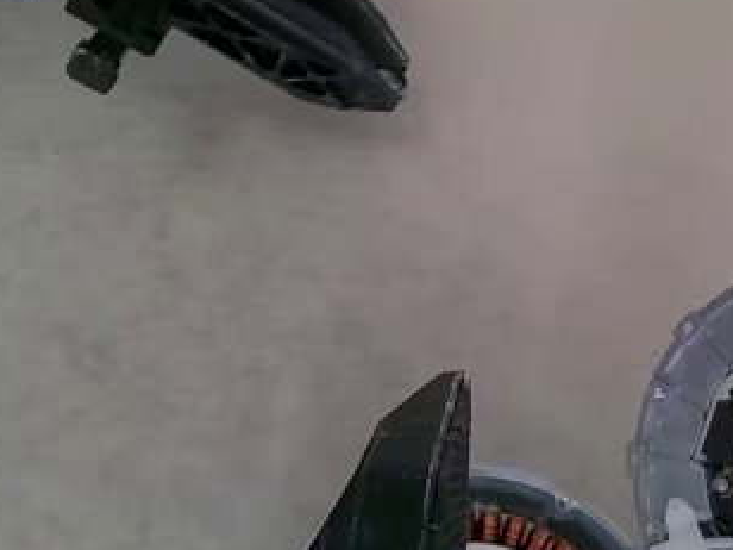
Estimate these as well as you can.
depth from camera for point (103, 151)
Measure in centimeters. approximately 31.6 cm
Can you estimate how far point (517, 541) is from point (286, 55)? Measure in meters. approximately 0.156 m
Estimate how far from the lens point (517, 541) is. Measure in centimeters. approximately 21.7 cm
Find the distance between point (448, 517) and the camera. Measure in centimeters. approximately 8.0 cm
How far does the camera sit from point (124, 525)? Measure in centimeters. approximately 24.1 cm
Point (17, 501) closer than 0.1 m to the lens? no
